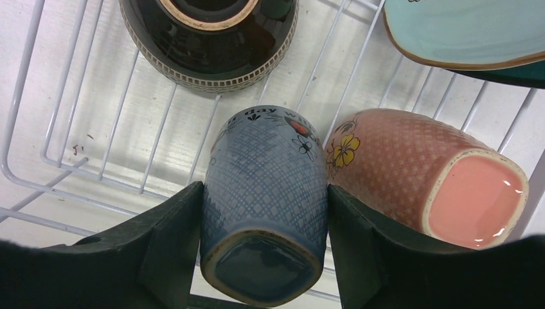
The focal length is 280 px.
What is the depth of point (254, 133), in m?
0.137
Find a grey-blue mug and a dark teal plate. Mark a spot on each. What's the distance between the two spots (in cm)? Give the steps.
Grey-blue mug: at (263, 233), depth ~ 10.1 cm
Dark teal plate: at (525, 75), depth ~ 14.7 cm
Offset in the image plane ~ 15.6 cm
Depth offset = 14.7 - 10.1 = 4.6 cm
Total distance = sqrt(offset in the image plane**2 + depth offset**2) = sqrt(15.6**2 + 4.6**2) = 16.3 cm
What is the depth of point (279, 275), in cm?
11.0
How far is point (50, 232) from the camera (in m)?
0.233
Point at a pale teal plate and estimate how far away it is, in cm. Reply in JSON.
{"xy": [457, 35], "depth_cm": 15.4}
